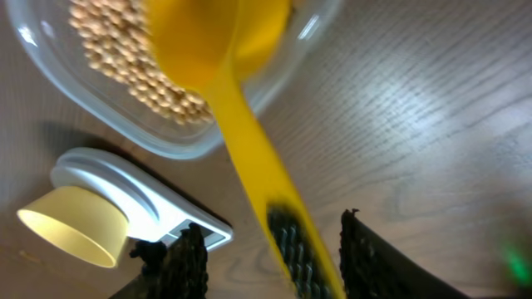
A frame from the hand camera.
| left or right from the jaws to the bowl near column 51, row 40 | Left |
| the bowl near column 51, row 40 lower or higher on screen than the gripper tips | Higher |
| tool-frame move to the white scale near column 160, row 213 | 12.8 cm left, 13.8 cm down, 19.4 cm forward |
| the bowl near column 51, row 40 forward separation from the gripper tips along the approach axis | 7.9 cm |
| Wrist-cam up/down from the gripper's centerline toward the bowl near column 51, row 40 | Up |
